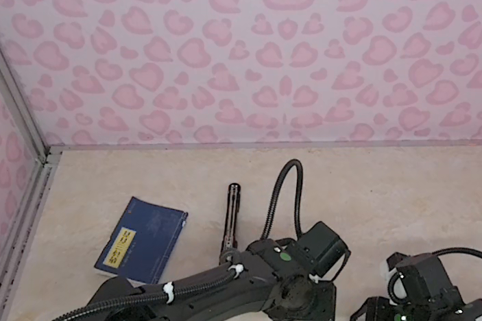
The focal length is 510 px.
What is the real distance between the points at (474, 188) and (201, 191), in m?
0.616
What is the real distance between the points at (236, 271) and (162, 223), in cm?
52.1
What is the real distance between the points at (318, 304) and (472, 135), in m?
0.706
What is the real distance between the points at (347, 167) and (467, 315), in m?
0.579
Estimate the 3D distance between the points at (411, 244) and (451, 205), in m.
0.146
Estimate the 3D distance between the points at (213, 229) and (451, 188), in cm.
54.2
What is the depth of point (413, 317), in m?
0.768
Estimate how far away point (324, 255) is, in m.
0.718
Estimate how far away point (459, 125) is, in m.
1.235
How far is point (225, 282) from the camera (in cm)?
57.3
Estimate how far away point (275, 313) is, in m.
0.808
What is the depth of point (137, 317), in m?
0.517
